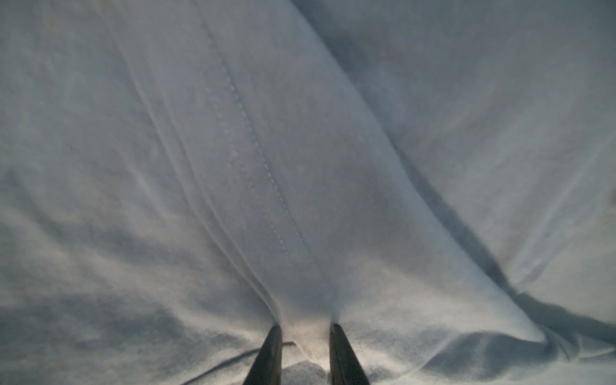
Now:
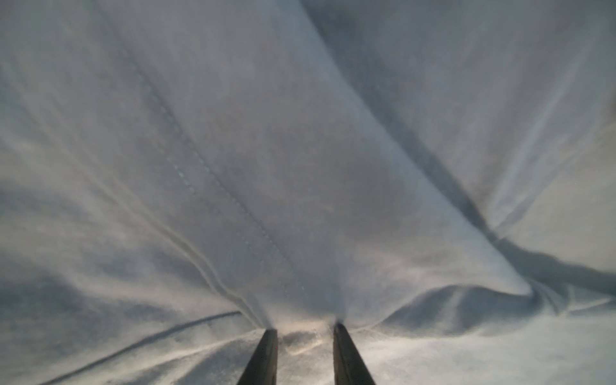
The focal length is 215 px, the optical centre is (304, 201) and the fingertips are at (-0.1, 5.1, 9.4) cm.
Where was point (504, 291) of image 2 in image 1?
[523, 339]
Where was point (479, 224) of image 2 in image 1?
[500, 281]
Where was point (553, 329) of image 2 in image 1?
[568, 374]
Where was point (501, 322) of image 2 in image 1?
[524, 367]
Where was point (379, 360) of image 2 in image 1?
out of view
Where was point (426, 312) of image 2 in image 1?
[459, 358]
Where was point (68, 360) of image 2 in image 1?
[172, 378]
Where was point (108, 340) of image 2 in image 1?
[199, 363]
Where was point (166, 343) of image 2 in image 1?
[239, 366]
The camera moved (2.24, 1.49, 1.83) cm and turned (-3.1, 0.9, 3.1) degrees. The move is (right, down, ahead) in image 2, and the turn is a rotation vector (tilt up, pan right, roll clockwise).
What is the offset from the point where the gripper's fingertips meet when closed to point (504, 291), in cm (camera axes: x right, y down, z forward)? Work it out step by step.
Same point in image 1: (523, 339)
Lens distortion: small, but non-square pixels can throw off triangulation
Depth by eye: about 8.8 cm
Right of the camera: about 8.2 cm
Down from the camera: about 3.4 cm
Offset = (right, down, depth) - fingertips = (8.2, 3.4, 8.8) - (-0.1, 5.1, 9.4) = (8.3, -1.7, -0.6) cm
Would closing now pinch that exact spot? no
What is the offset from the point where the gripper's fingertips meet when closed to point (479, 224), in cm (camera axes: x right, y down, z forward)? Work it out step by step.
Same point in image 1: (500, 281)
Lens distortion: small, but non-square pixels can throw off triangulation
Depth by eye: about 7.8 cm
Right of the camera = (x - centre x) * depth / focal length = (479 - 304) * 7.8 / 215 = 6.3 cm
Down from the camera = (y - centre y) * depth / focal length = (224 - 201) * 7.8 / 215 = 0.8 cm
Offset = (right, down, depth) - fingertips = (6.3, 0.8, 7.8) - (-0.1, 5.1, 9.4) = (6.4, -4.3, -1.6) cm
Would closing now pinch that exact spot? no
